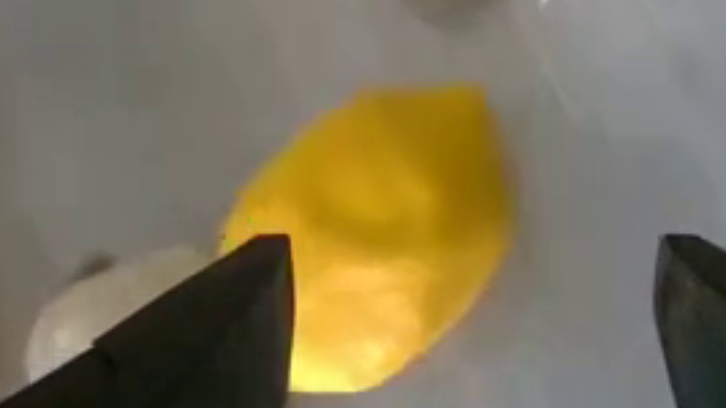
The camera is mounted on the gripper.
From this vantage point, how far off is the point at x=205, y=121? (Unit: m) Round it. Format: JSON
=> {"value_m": 0.21}
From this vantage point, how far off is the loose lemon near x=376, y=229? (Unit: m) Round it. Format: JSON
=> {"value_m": 0.16}
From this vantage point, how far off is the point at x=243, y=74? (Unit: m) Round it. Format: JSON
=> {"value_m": 0.21}
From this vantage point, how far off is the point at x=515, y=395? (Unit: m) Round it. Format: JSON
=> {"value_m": 0.19}
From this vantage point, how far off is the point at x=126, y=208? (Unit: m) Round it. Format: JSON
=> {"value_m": 0.22}
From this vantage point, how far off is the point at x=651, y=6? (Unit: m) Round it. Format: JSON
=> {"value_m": 0.18}
